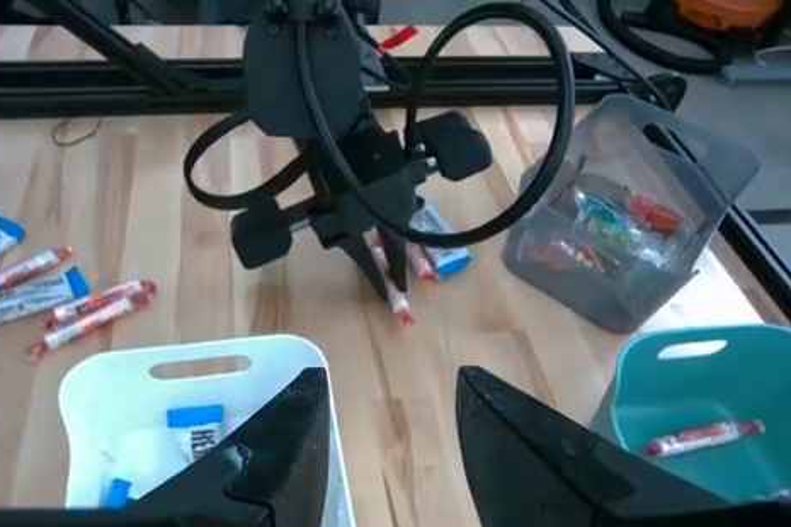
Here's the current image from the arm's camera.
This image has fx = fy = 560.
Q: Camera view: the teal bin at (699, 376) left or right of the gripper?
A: right
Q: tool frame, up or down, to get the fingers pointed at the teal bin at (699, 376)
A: down
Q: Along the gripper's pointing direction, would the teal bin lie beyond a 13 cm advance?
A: yes
